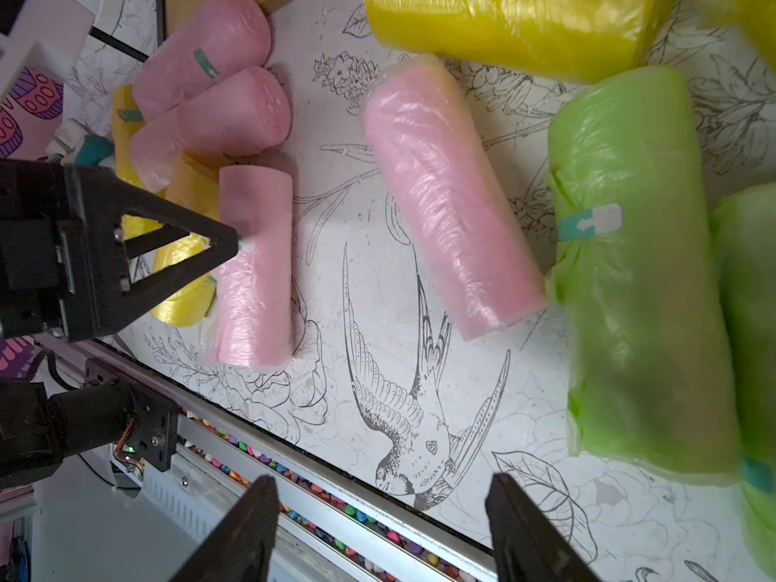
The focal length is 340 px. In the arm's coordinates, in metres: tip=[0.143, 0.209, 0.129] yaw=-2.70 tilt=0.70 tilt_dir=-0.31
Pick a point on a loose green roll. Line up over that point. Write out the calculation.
Loose green roll: pixel (642, 264)
Where the gripper would land: (494, 392)
Error right in the picture ~ 0.064 m
Error up in the picture ~ 0.064 m
Picture right, in the arm's axes = (cos(yaw), sin(yaw)) = (cos(-2.70), sin(-2.70)) = (-0.904, -0.427)
Picture up, in the arm's axes = (-sin(yaw), cos(yaw)) = (0.427, -0.904)
Move = error right * picture right + error up * picture up = 0.064 * (-0.904, -0.427) + 0.064 * (0.427, -0.904) = (-0.031, -0.085) m
New position = tip + move = (0.143, 0.209) + (-0.031, -0.085) = (0.112, 0.124) m
Distance to move = sqrt((-0.031)**2 + (-0.085)**2) = 0.090 m
Lined up already (within 0.02 m)? 0.090 >= 0.02, so no
